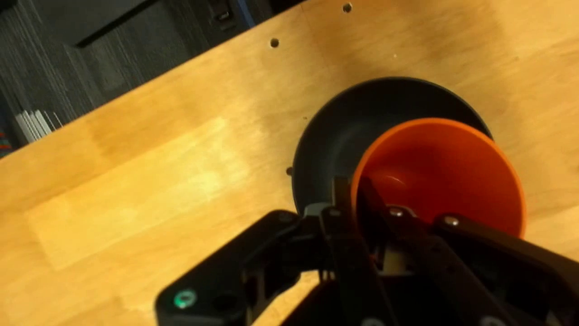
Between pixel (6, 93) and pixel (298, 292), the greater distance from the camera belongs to pixel (6, 93).
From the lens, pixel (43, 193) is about 38.9 centimetres away.
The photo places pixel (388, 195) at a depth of 21.6 centimetres.
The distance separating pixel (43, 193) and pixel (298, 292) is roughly 31.7 centimetres.
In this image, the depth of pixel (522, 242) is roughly 10.9 centimetres.
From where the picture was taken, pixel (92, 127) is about 37.5 centimetres away.
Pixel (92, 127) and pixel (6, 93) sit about 127.7 centimetres from each other.
